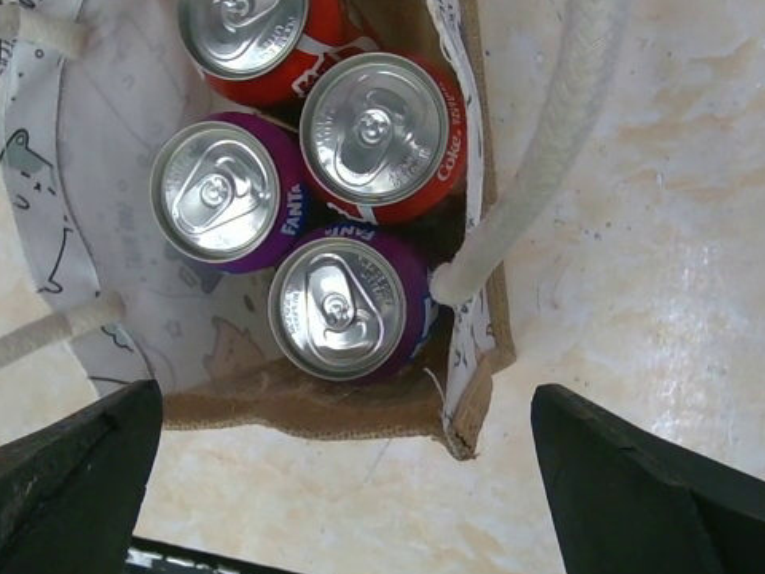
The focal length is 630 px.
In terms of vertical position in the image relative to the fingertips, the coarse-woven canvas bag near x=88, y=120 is further up.
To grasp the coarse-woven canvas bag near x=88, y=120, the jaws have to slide left.
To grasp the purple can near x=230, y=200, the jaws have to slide left.
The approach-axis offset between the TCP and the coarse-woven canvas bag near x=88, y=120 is 15 cm.
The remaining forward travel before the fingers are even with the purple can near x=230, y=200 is 11 cm.
